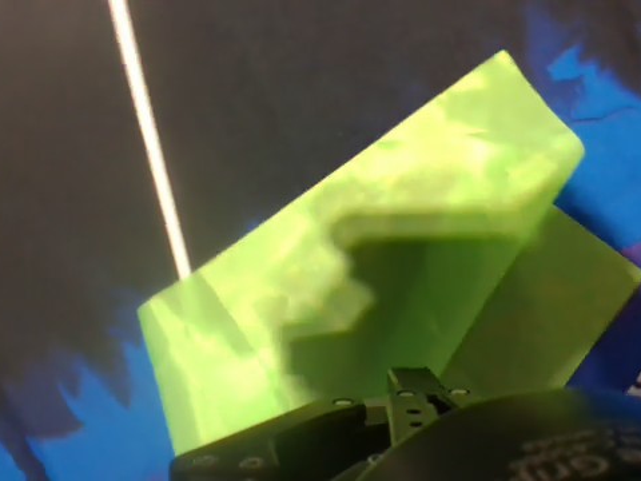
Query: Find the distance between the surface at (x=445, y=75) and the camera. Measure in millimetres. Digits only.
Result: 356
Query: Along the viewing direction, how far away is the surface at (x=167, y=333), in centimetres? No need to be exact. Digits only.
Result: 36
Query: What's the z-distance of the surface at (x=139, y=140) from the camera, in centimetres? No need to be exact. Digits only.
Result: 35
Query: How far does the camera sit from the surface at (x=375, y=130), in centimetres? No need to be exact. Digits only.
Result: 36
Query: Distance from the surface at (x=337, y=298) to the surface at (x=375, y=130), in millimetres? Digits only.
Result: 103
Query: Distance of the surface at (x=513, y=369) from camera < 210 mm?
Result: no
